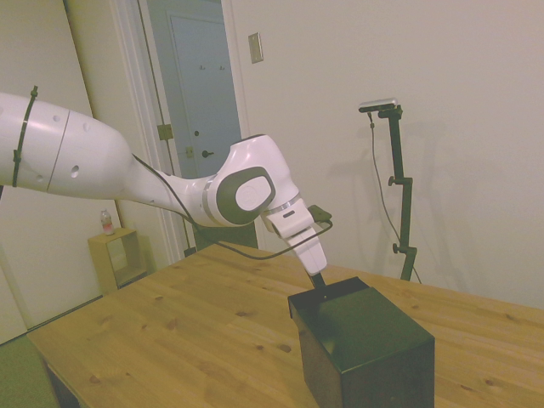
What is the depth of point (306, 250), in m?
0.56
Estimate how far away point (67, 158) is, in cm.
38.7
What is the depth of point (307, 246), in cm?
56.1
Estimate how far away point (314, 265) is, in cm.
56.5
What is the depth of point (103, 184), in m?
0.42
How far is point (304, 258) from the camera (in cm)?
56.1
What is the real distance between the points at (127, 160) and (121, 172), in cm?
2.0
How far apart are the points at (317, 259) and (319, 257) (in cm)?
0.4
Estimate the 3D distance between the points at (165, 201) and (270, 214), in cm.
18.6
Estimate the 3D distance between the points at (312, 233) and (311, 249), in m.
0.03
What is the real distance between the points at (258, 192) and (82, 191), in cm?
24.9
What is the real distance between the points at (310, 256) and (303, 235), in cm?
3.7
